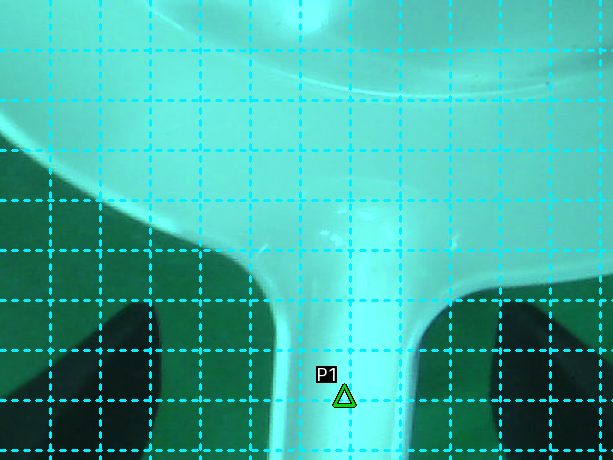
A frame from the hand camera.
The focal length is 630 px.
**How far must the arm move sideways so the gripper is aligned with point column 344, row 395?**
Looks like 0.2 cm right.

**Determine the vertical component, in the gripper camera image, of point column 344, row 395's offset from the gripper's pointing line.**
Nudge it 1.4 cm down.

